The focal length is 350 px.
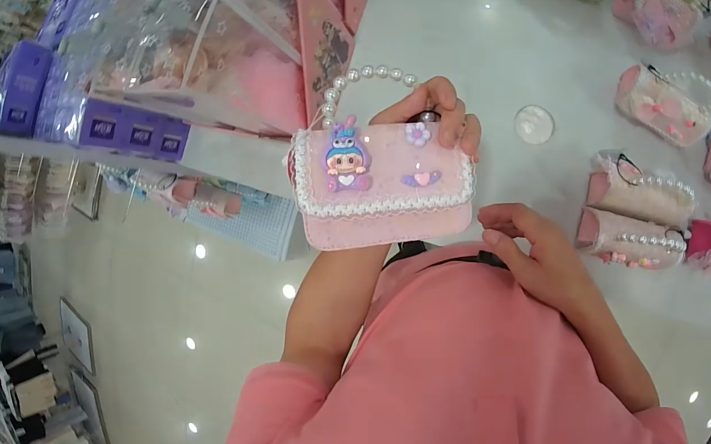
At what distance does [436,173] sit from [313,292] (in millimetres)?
187

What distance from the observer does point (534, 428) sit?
0.173 meters

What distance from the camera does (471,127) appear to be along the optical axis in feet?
0.898

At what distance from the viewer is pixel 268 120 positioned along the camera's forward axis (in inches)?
16.38

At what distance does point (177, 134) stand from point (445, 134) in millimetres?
561

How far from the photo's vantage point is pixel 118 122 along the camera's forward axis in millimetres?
446

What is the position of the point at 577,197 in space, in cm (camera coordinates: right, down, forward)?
(33.2, -4.0, 44.8)

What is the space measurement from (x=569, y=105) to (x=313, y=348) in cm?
50.6

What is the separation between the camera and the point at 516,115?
475 mm

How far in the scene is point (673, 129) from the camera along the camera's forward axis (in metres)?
0.345

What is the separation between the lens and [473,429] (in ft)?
0.599

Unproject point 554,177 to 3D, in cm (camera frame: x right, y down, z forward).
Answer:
(29.8, -7.0, 46.0)

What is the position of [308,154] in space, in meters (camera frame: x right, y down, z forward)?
(-0.038, -0.054, 0.274)

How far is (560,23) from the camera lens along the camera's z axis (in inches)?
17.41

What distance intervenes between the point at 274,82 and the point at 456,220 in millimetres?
274

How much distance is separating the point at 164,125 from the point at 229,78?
0.335 metres

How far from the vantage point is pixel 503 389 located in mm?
210
